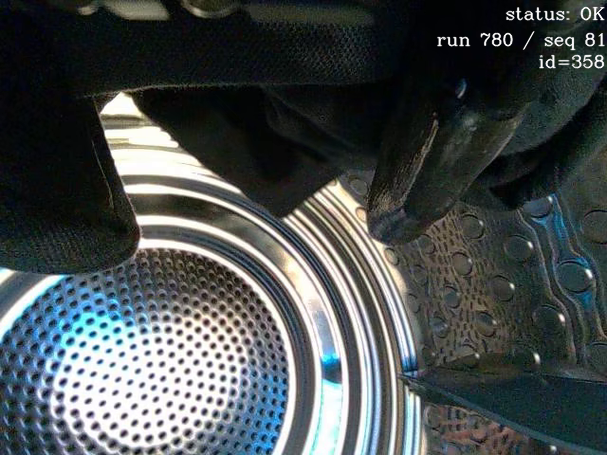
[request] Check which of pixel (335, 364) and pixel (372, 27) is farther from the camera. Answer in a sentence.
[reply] Between pixel (372, 27) and pixel (335, 364), the one that lies farther from the camera is pixel (335, 364).
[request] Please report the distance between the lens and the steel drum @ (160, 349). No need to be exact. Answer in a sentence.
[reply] The steel drum @ (160, 349) is at a depth of 0.45 m.
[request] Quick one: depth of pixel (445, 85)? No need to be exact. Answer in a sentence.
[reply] Pixel (445, 85) sits 0.06 m from the camera.
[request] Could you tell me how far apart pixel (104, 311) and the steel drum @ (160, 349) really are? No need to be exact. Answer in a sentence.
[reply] The straight-line distance between pixel (104, 311) and the steel drum @ (160, 349) is 0.08 m.
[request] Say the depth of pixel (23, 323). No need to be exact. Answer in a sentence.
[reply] Pixel (23, 323) has a depth from the camera of 0.40 m.
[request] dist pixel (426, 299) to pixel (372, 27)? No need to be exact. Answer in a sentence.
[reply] The distance separating pixel (426, 299) and pixel (372, 27) is roughly 0.42 m.
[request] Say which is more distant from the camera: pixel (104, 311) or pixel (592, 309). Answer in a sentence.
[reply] Comparing how far pixel (104, 311) and pixel (592, 309) are from the camera, the farther is pixel (104, 311).
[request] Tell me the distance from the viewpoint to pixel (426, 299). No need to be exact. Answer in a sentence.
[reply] In this image, the depth of pixel (426, 299) is roughly 0.45 m.
